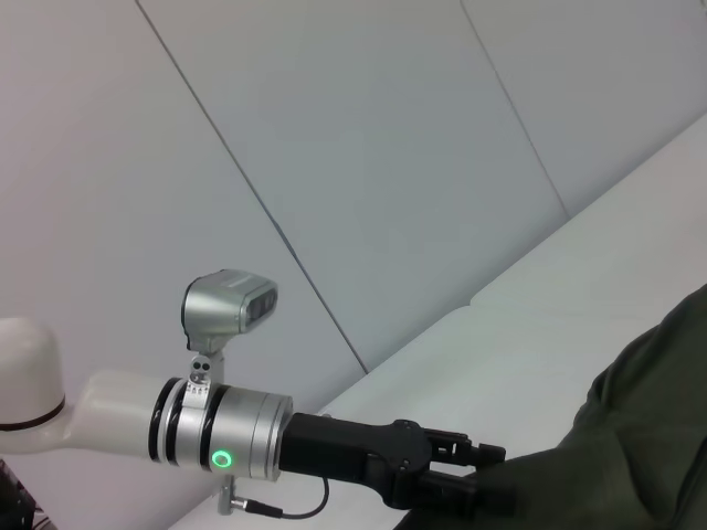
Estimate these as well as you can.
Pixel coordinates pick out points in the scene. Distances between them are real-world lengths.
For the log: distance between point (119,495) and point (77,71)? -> 48.3 cm
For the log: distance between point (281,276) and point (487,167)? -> 33.1 cm
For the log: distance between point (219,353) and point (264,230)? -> 38.3 cm
